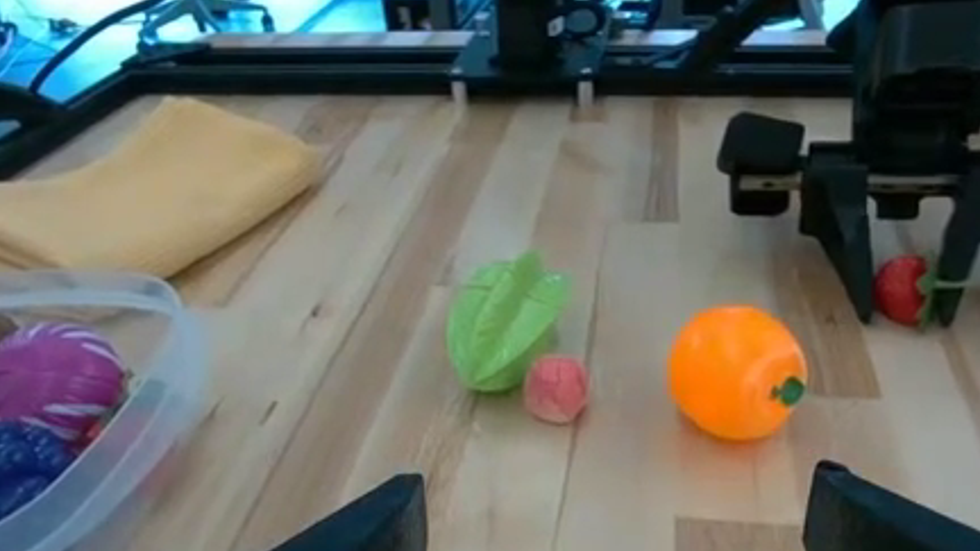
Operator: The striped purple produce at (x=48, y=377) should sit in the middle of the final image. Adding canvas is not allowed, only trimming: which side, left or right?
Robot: right
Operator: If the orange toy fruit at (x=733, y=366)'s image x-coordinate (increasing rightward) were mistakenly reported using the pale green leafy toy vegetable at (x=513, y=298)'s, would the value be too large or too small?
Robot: too small
